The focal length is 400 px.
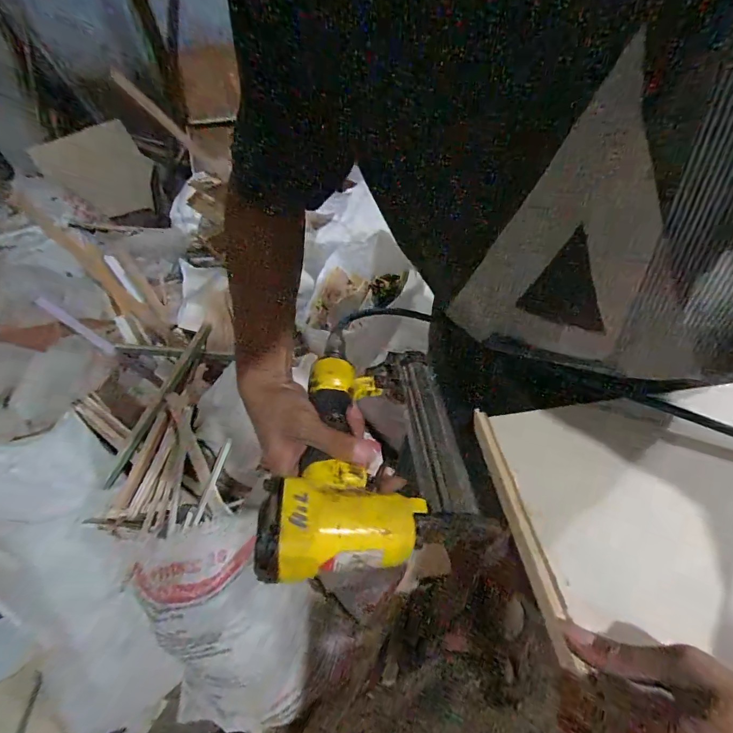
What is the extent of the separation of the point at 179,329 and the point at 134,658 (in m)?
0.73

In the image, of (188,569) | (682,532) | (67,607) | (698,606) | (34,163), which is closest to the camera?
(698,606)

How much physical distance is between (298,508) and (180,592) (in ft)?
2.00

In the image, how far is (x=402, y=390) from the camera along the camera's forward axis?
15.95 inches

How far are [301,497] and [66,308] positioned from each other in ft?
3.57

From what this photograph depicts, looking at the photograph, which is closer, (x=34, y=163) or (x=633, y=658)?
(x=633, y=658)

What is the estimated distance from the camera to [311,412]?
32.6 centimetres

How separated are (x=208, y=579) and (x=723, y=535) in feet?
2.38

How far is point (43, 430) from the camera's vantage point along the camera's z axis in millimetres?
811

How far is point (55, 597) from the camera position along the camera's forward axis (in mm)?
832

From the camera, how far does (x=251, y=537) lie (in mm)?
759

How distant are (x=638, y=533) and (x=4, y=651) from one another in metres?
1.77

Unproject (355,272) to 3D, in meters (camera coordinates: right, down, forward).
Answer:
(-0.032, -0.250, 1.069)

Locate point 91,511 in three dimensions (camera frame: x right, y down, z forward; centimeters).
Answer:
(-56.4, 29.9, 79.4)

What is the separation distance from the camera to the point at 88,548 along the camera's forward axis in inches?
35.79

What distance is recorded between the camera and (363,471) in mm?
312

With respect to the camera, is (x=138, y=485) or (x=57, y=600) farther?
(x=57, y=600)

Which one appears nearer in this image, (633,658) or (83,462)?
(633,658)

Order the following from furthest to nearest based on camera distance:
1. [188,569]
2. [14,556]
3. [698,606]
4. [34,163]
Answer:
[34,163] > [14,556] > [188,569] > [698,606]

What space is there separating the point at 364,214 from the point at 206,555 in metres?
0.90

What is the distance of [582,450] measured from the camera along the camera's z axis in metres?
0.39

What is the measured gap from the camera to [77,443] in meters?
0.90

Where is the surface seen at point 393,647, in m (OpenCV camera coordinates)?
(0.064, 0.691, 0.959)
